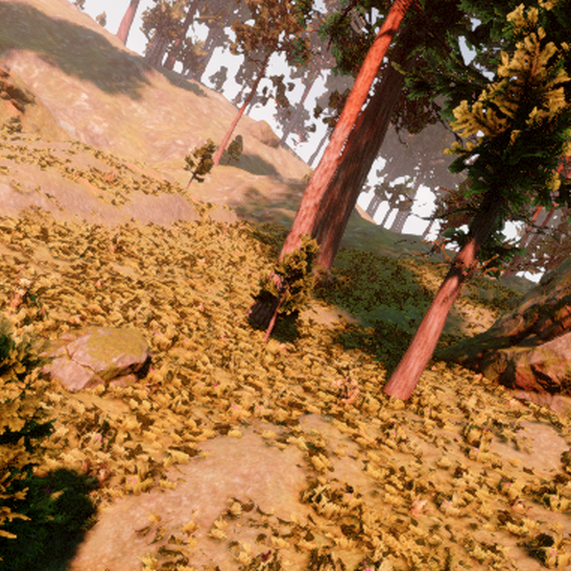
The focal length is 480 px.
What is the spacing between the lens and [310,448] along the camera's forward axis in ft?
27.0

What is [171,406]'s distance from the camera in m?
9.71

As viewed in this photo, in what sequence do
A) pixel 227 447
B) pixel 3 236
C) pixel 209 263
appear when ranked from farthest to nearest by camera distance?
pixel 209 263, pixel 3 236, pixel 227 447

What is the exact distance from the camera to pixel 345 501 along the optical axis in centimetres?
719

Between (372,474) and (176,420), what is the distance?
12.7ft

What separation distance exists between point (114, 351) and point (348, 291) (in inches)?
656

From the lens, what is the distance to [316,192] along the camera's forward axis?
1694cm

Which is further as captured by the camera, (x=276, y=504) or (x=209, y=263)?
(x=209, y=263)

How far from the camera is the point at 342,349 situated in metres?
16.8

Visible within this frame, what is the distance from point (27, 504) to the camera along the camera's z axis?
4810 millimetres

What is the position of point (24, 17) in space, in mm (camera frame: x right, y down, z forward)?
(-31492, -32260, 64119)

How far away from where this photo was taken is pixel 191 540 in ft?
21.1

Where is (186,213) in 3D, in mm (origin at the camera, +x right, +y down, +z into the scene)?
(-5389, -3834, 27562)

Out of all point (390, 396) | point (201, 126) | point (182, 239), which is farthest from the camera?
point (201, 126)

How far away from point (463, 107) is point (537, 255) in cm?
5382

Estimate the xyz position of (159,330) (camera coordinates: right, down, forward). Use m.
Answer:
(-3.23, 1.24, 12.69)

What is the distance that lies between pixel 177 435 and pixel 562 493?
717 cm

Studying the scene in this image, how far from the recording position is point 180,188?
32.6 metres

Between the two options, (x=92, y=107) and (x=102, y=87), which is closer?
(x=92, y=107)

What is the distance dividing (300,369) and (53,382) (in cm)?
649

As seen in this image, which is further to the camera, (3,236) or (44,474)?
(3,236)

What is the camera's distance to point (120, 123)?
56.1 meters

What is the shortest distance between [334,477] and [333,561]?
207 centimetres
